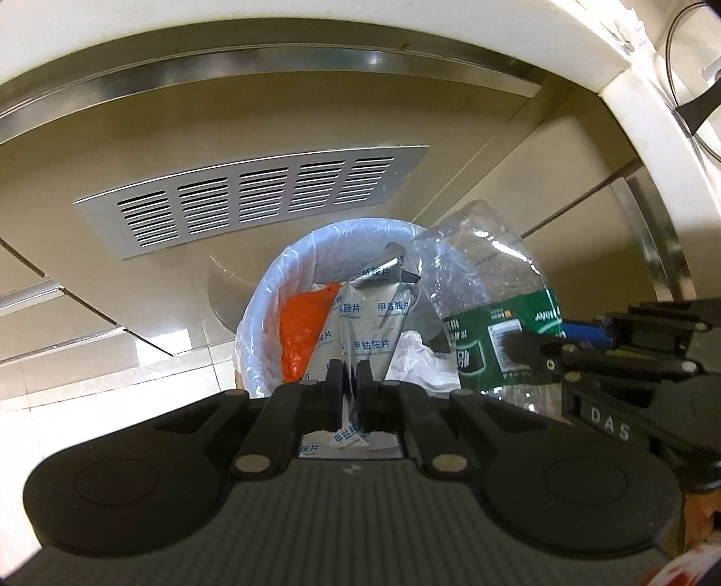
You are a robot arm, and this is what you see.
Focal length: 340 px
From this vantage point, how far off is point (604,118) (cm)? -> about 16.9 centimetres
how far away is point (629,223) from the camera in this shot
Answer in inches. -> about 6.9 inches
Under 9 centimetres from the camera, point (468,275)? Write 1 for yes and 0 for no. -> 0
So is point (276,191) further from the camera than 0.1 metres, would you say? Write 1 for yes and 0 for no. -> 1
